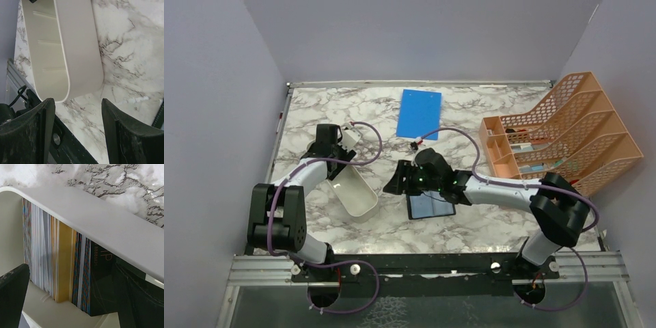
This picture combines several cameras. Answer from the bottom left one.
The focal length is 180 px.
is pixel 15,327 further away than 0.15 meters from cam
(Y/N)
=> N.
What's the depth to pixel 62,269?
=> Approximately 15.4 centimeters.
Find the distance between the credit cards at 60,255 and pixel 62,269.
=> Approximately 1.4 centimeters.
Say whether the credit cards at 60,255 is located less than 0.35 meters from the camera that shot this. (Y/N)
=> Y.
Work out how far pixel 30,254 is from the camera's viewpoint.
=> Approximately 16.7 centimeters.
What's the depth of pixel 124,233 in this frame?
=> Approximately 11.6 centimeters.
